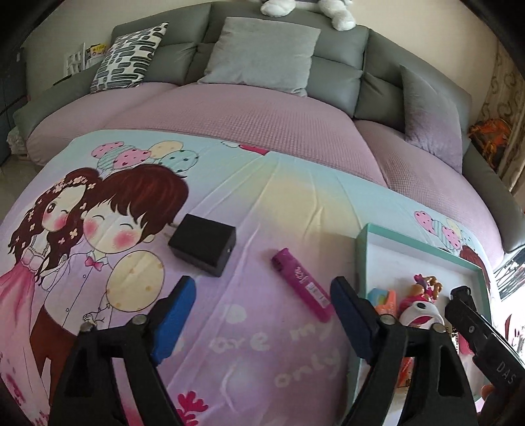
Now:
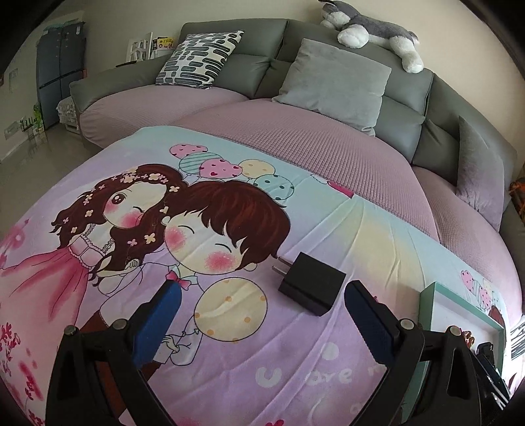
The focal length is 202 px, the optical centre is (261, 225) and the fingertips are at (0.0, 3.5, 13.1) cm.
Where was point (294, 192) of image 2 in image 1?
[198, 161]
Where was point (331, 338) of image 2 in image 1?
[236, 299]
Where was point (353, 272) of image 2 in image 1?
[258, 227]
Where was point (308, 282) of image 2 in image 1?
[191, 242]
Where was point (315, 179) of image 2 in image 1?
[225, 145]
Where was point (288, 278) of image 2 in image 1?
[172, 242]
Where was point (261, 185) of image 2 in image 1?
[165, 163]
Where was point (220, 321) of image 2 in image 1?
[126, 294]
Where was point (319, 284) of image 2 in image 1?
[203, 242]
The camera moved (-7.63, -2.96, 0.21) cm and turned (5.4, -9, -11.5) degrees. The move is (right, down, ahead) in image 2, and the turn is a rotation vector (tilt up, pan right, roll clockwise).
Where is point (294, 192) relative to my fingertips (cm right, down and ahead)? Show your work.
In image 1: (198, 161)
Lens distortion: too large to triangulate
Depth by eye ≈ 28.3 cm
Right of the camera ≈ 4.8 cm
Down from the camera ≈ -4.8 cm
From the fingertips = (right, down, depth) - fingertips = (4.8, -4.8, 28.3) - (0.0, 3.5, 13.1) = (4.8, -8.3, 15.2) cm
Would closing now pinch that exact spot? no
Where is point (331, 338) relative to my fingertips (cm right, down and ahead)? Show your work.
In image 1: (236, 299)
Lens distortion: too large to triangulate
Depth by eye ≈ 15.9 cm
Right of the camera ≈ 6.6 cm
Down from the camera ≈ 10.5 cm
From the fingertips = (right, down, depth) - fingertips = (6.6, 10.5, 15.9) - (0.0, 3.5, 13.1) = (6.6, 7.0, 2.8) cm
Would closing now pinch that exact spot? no
